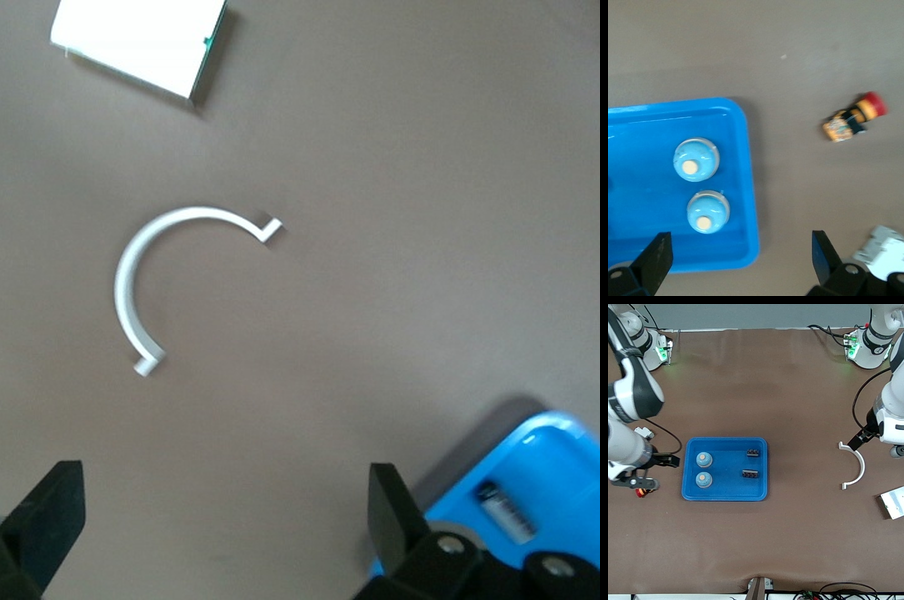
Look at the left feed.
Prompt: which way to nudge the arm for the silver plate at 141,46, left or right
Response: left

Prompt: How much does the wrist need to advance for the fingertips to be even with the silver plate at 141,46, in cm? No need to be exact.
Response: around 27 cm

